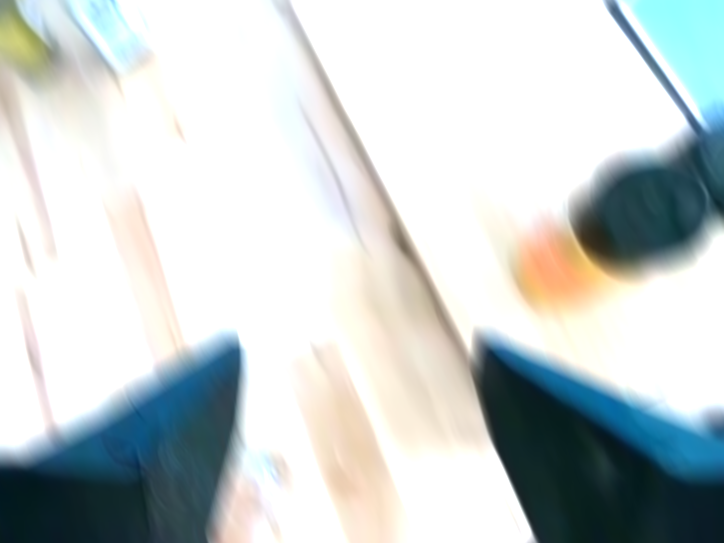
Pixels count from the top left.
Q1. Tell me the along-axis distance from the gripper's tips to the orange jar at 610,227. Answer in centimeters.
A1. About 9.1 cm.

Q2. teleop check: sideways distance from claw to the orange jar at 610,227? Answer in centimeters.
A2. 10.6 cm right.

